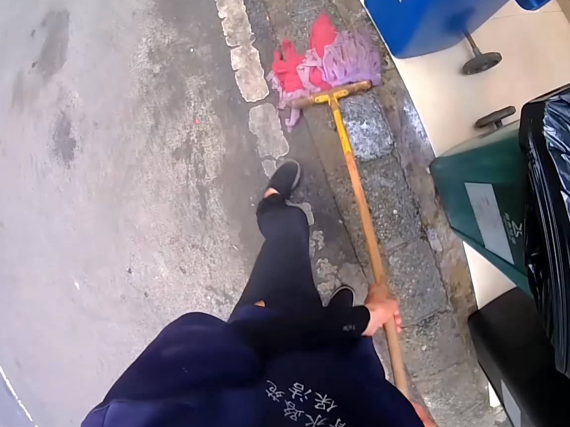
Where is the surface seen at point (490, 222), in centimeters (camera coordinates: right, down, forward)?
(50.7, 2.3, 62.8)

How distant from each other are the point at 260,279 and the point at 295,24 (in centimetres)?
111.1

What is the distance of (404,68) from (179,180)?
109.8 cm

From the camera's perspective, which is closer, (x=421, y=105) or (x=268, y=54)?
(x=421, y=105)

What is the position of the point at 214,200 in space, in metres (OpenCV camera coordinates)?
(-0.318, -0.056, 1.343)

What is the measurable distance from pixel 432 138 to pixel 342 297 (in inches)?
29.50

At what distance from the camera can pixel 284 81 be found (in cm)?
121.9

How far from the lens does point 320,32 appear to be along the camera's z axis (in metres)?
1.109

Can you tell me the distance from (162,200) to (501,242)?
136.6 cm

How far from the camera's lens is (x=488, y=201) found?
602mm

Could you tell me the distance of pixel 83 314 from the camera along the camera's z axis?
1.561 m

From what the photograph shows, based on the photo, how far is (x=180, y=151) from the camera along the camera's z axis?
1357 mm

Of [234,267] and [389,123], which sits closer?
[389,123]

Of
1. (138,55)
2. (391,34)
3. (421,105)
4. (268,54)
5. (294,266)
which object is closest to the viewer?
(294,266)

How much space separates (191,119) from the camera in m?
1.349

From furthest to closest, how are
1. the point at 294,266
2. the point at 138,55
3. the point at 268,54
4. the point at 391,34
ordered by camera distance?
the point at 138,55
the point at 268,54
the point at 391,34
the point at 294,266

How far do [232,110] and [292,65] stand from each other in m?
0.333

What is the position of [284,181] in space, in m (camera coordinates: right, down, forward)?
(-0.002, -0.127, 1.189)

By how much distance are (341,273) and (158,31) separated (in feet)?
5.285

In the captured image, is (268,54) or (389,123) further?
(268,54)

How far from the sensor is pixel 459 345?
3.921 ft

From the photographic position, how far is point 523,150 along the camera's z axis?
0.288 metres

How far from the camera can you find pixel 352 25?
3.645ft
